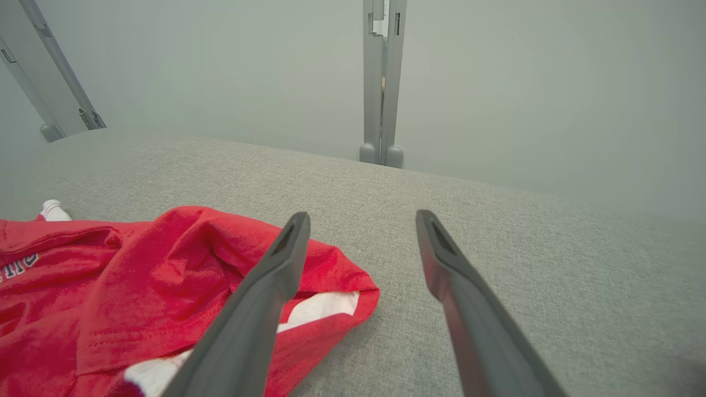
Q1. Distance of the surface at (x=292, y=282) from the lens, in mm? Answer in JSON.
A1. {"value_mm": 86}

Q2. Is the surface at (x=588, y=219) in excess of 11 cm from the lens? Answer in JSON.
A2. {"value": true}

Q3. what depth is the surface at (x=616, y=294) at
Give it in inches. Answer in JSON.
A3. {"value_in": 7.7}

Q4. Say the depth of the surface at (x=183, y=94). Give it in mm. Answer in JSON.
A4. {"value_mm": 747}

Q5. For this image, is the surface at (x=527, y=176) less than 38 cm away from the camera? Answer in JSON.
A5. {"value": false}

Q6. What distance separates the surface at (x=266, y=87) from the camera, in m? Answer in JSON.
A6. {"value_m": 0.652}

